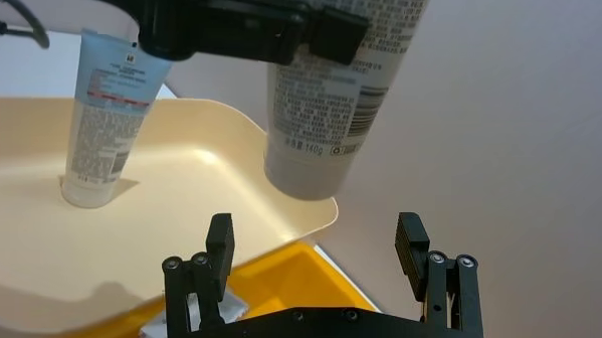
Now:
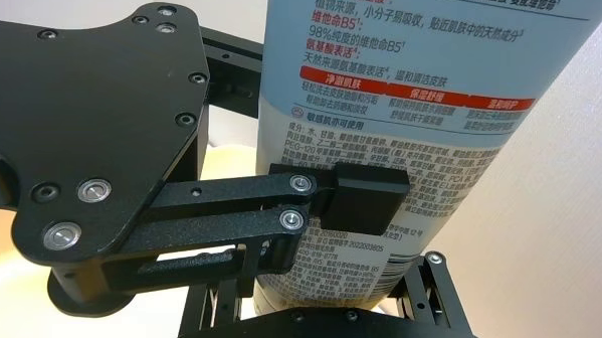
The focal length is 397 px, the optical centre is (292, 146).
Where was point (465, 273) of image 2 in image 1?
hidden
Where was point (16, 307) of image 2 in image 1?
[0, 205]
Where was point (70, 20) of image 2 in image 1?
out of view
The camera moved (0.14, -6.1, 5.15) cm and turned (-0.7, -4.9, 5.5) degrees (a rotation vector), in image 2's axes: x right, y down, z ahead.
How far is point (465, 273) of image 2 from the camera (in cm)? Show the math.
Same point in image 1: hidden, so can't triangulate
Estimated depth ≈ 37.5 cm
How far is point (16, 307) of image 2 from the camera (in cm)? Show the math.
Same point in image 1: (0, 205)
Lens distortion: small
Corrected for the turn = (0, 205) rotated by (0.7, 4.9, -5.5) degrees = (56, 221)
Parallax in y = 221 - 307 = -86 px
Pixels from centre = 221 - 146 = 75 px
Depth = (focal length · move down - pixels from centre · move ahead) / parallax = (397 · (-6.1) - 75 · 5.15) / (-86) = (-2421.7 - 386.25) / (-86) = -2807.95 / (-86) = 32.7 cm
